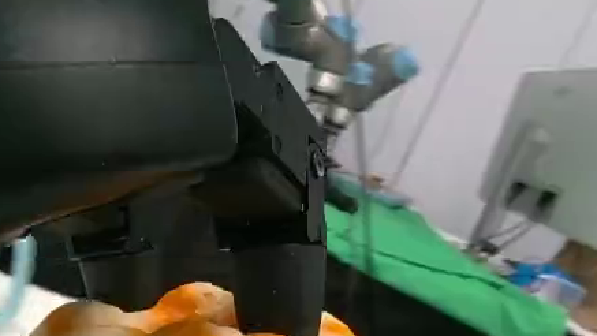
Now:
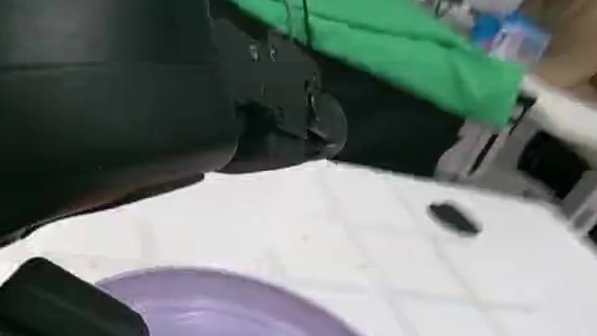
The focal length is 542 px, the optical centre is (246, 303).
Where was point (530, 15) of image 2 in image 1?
[564, 268]
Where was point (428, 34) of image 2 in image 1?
[476, 275]
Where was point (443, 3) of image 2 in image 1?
[481, 254]
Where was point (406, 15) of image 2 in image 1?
[454, 259]
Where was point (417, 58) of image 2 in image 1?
[467, 293]
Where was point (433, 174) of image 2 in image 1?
out of view
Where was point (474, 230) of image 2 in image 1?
out of view
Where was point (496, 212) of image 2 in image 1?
out of view
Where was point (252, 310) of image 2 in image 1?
out of view
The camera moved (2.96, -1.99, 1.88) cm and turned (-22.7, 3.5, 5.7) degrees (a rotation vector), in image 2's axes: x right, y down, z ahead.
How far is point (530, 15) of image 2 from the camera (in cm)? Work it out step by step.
In image 1: (564, 268)
Lens distortion: too large to triangulate
Depth ≈ 109.7 cm
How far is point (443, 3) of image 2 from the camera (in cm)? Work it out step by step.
In image 1: (481, 254)
Lens distortion: too large to triangulate
Depth ≈ 120.4 cm
